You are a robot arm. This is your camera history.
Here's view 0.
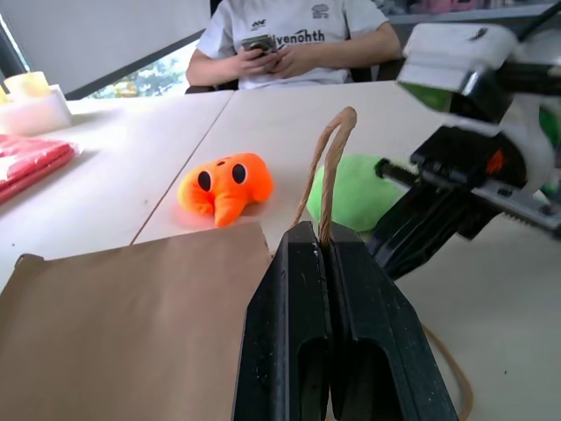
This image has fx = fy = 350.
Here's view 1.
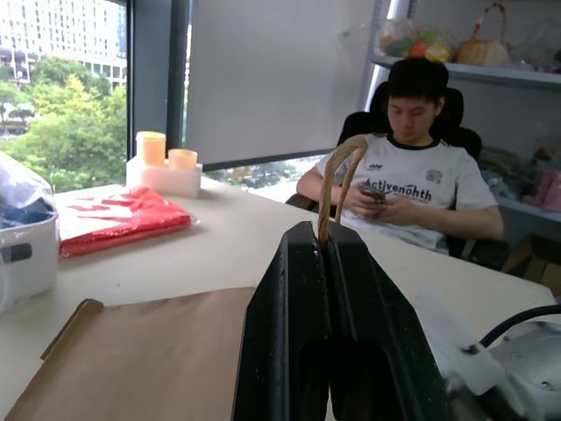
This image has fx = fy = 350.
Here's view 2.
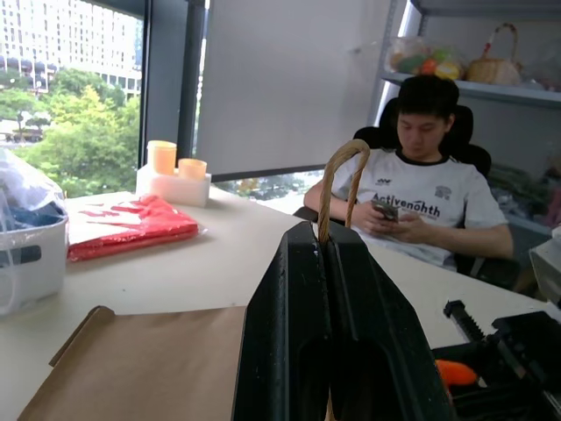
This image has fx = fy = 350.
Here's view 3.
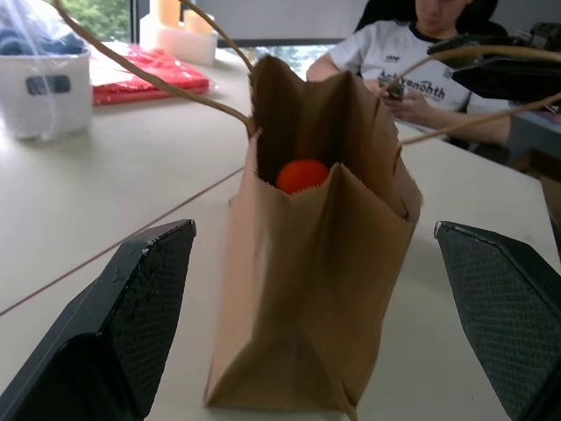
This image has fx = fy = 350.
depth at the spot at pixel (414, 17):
105.2 cm
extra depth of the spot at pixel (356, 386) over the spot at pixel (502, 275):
13.3 cm
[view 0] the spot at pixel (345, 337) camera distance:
6.0 cm
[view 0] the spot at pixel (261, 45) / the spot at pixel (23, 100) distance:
54.8 cm
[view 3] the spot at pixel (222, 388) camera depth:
19.5 cm
